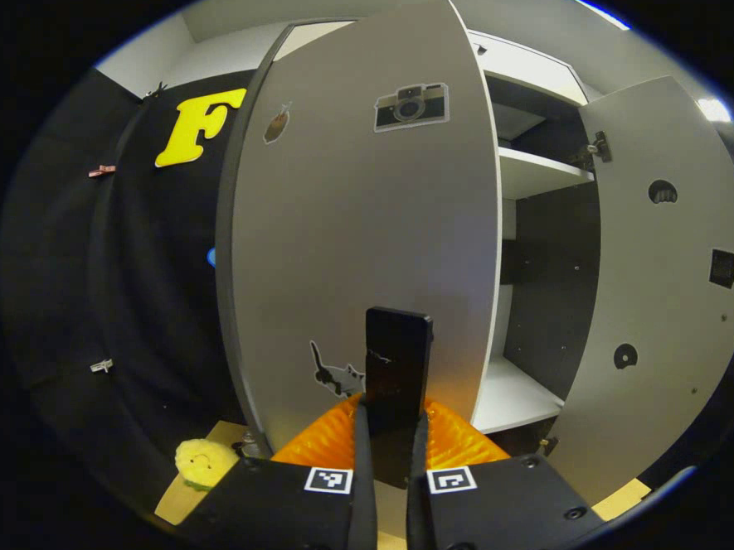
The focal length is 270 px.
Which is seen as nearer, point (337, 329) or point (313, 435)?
point (313, 435)

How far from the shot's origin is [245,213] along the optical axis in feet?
0.54

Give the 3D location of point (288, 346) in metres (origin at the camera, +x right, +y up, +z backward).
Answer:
(-0.050, -0.051, -0.157)

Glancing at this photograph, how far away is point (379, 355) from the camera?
99mm

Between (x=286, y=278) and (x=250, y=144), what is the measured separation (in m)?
0.12

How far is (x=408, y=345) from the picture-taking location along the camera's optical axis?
0.09 meters

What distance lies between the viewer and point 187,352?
0.632 ft

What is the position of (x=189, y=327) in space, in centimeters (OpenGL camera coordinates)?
(-15.6, -5.0, -19.0)

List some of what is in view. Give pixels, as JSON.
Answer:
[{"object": "yellow plush", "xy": [201, 462]}]

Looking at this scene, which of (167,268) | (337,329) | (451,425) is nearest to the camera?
(451,425)

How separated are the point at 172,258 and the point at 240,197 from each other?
0.09 m

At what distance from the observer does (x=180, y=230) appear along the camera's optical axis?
179 mm

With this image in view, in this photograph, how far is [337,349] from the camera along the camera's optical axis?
0.15 m

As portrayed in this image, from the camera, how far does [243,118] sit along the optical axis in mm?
160

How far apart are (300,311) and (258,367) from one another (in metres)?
0.06

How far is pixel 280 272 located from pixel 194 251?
0.09 meters

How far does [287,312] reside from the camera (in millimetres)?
156

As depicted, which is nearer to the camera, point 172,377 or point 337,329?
point 337,329
